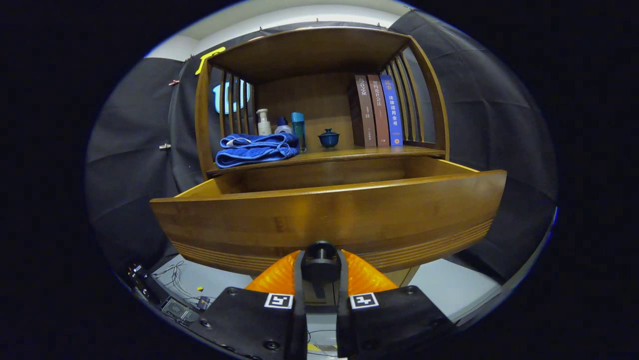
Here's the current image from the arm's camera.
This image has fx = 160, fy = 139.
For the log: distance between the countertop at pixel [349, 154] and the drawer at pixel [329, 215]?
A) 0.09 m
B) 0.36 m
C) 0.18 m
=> C
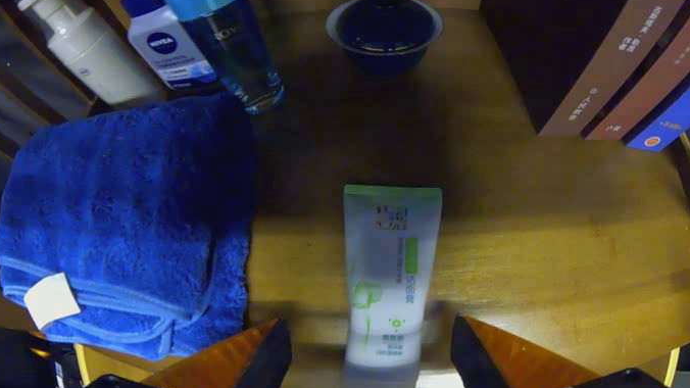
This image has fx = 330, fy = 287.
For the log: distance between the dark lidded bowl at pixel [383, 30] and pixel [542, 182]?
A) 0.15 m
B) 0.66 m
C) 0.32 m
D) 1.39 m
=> A
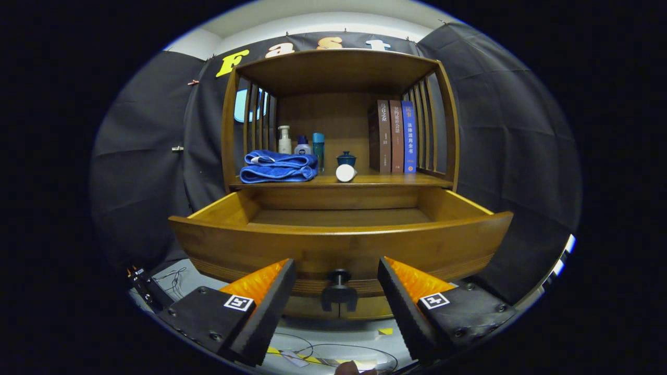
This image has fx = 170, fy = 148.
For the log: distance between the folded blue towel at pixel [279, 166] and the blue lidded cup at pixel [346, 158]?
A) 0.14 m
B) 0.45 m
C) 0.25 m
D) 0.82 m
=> C
